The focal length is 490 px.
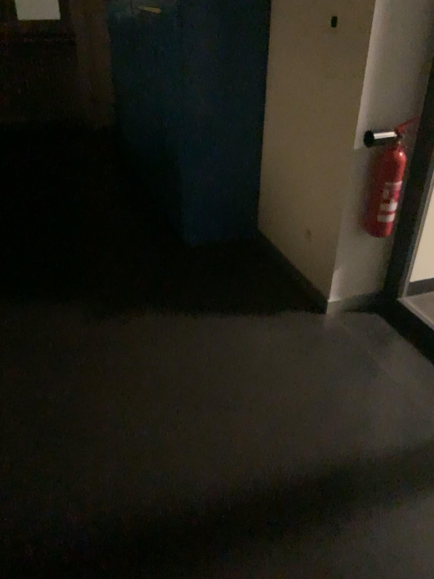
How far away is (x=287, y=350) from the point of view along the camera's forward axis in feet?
7.36

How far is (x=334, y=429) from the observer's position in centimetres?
183

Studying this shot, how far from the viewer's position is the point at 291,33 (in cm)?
238

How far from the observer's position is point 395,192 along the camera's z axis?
7.41 feet

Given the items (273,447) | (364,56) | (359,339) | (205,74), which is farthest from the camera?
(205,74)

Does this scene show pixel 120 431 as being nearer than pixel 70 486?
No

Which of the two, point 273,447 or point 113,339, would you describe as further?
point 113,339

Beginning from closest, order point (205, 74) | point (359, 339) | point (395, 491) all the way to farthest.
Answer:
point (395, 491), point (359, 339), point (205, 74)

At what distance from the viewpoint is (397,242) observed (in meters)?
2.37

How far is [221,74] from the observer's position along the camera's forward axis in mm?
2668

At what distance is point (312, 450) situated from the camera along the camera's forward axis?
1753 millimetres

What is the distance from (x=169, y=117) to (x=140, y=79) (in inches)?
23.7

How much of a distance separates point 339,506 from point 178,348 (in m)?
0.99

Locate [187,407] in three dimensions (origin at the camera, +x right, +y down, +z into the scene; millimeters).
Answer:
(-113, 493, 1935)

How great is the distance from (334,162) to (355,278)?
24.2 inches

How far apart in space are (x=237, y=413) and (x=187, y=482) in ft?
1.17

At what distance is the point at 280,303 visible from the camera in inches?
101

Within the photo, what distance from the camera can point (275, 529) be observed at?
4.91ft

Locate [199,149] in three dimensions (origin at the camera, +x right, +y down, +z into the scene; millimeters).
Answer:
(-100, -781, 2832)

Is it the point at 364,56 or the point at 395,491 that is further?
the point at 364,56

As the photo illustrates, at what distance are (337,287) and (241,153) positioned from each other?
104 cm

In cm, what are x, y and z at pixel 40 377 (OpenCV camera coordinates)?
(-75, 40, 207)

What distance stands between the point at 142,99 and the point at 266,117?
3.37 ft
